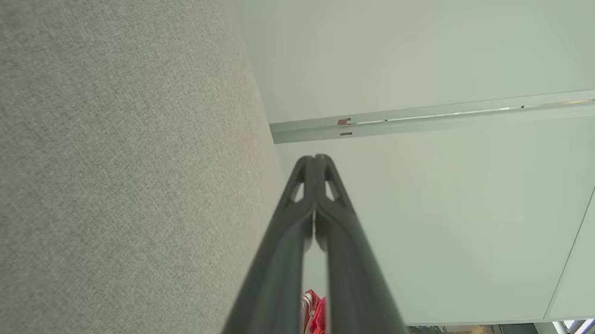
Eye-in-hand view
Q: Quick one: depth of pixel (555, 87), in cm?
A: Close to 65.5 cm.
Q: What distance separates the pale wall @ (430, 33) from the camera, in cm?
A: About 64.0 cm from the camera.
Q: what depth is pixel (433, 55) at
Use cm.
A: Pixel (433, 55) sits about 66.8 cm away.
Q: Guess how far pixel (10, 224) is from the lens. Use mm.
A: The camera is 130 mm from pixel (10, 224).
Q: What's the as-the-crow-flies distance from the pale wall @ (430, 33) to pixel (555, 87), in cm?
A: Roughly 33.8 cm.
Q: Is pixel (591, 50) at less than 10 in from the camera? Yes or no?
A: no
